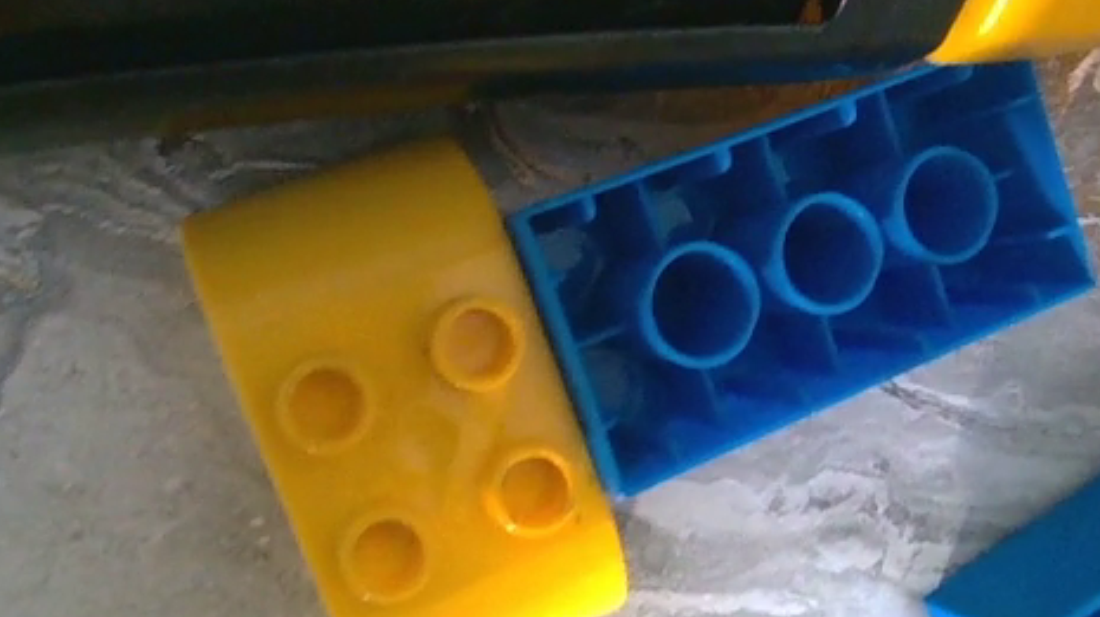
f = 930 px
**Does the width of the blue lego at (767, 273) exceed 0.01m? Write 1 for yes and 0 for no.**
1

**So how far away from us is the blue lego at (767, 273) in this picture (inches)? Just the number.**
4.0

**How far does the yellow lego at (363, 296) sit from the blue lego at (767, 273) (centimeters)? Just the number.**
4.3

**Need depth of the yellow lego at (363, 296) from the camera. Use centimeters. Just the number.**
9.4

